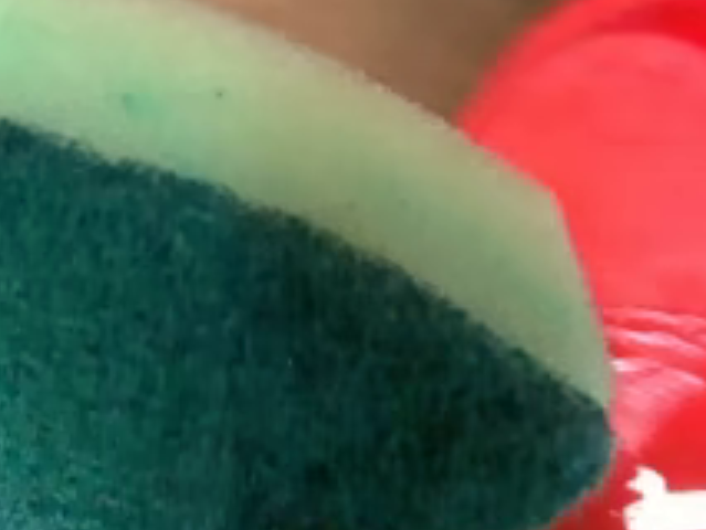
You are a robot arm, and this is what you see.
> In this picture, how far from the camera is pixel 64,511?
7.6 cm
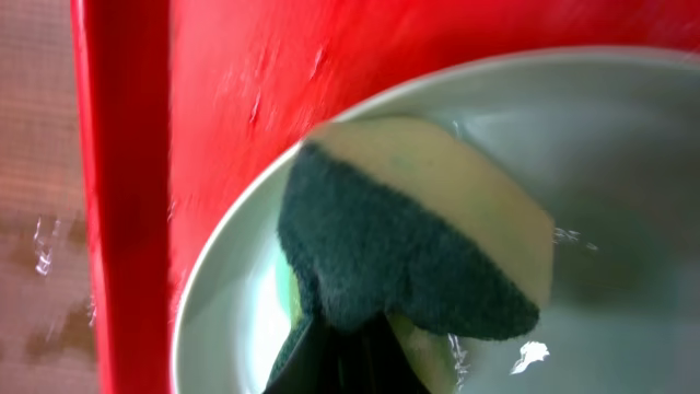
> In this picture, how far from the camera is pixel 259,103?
9.3 cm
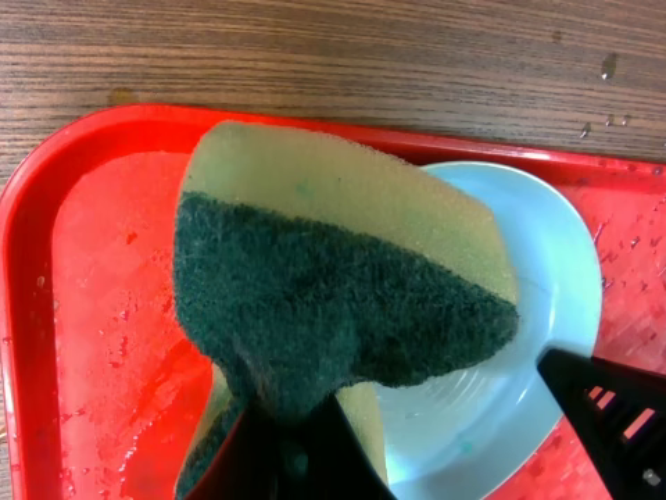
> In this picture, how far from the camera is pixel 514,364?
24.0 cm
